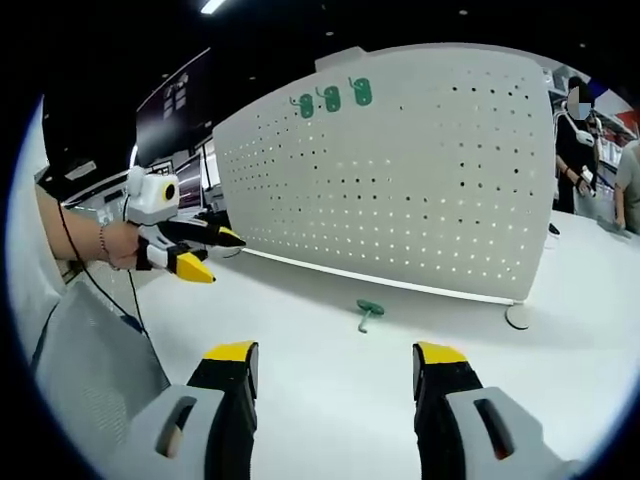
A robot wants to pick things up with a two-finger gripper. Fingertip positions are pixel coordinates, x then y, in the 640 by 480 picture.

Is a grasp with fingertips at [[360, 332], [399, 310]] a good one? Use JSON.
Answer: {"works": false, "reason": "misses"}

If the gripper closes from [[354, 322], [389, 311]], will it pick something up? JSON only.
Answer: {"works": false, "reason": "slips"}

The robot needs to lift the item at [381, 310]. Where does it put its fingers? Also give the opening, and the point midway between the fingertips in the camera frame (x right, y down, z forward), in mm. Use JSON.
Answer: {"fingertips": [[351, 316], [384, 305]], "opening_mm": 55, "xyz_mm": [53, 96, 301]}

